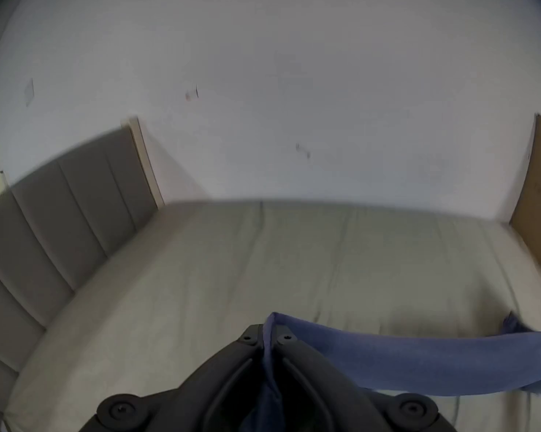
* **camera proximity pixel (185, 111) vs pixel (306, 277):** pixel (306, 277)
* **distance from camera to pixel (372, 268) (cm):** 38
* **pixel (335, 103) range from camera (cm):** 52
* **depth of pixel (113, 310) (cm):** 33
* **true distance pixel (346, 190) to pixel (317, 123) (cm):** 23
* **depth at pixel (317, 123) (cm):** 56
